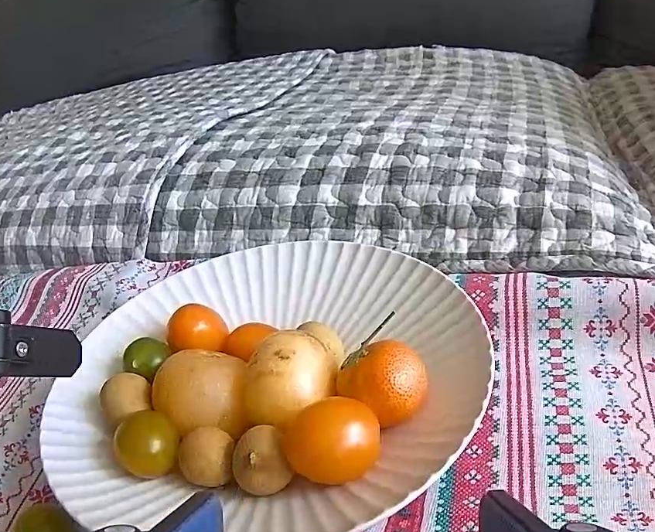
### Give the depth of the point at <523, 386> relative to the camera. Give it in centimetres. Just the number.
26.2

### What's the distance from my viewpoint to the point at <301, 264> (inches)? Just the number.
13.1

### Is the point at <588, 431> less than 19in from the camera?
yes

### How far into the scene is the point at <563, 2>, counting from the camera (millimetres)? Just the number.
688

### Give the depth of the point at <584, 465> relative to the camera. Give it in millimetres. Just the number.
216

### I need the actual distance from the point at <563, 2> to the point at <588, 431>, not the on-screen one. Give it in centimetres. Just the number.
66.8

